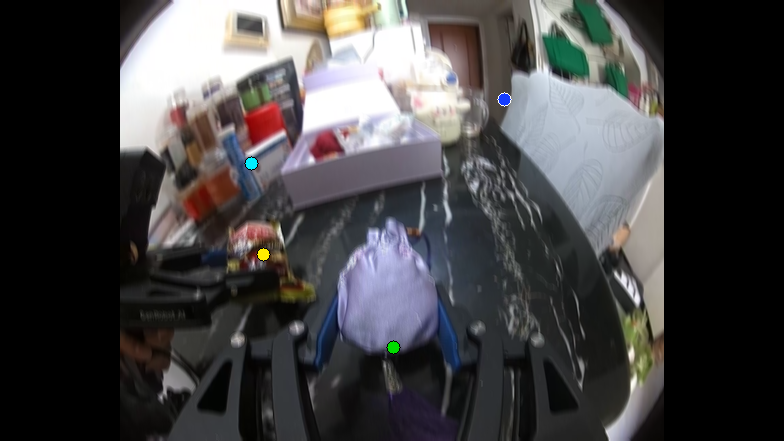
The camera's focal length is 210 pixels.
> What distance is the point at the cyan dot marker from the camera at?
314 millimetres from the camera.
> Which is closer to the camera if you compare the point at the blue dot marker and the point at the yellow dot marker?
the point at the yellow dot marker
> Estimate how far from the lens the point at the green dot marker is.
Around 84 millimetres.
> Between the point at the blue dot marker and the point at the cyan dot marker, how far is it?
Roughly 3426 millimetres.
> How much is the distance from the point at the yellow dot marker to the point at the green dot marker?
About 113 millimetres.
